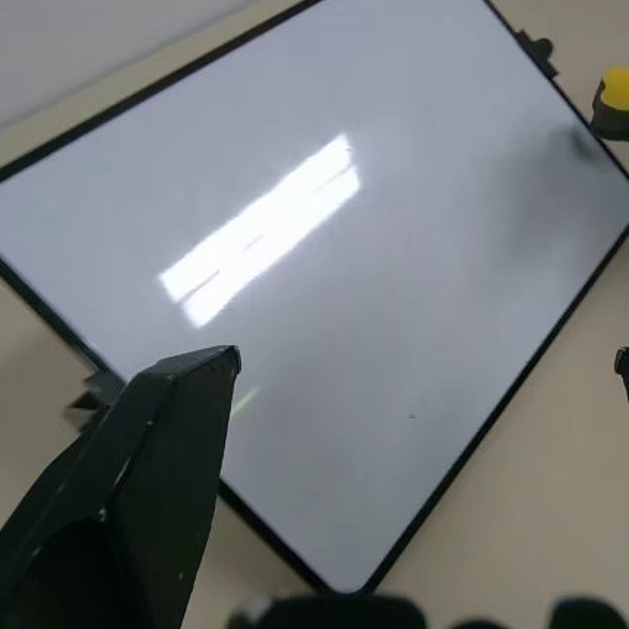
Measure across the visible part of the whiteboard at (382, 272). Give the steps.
Physical size: about 19.5 cm
Endpoints: (180, 71), (507, 396)
Apparent size = sqrt((507 - 180)^2 + (396 - 71)^2) = 461 px
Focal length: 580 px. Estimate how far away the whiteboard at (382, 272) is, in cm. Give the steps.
Depth = focal length * physical size / apparent size = 580 * 19.5 / 461 = 24.5 cm
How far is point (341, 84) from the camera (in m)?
0.262
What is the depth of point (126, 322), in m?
0.201
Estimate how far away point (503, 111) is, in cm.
30.6
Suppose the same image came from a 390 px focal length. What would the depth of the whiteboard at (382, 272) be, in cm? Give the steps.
Depth = focal length * physical size / apparent size = 390 * 19.5 / 461 = 16.5 cm
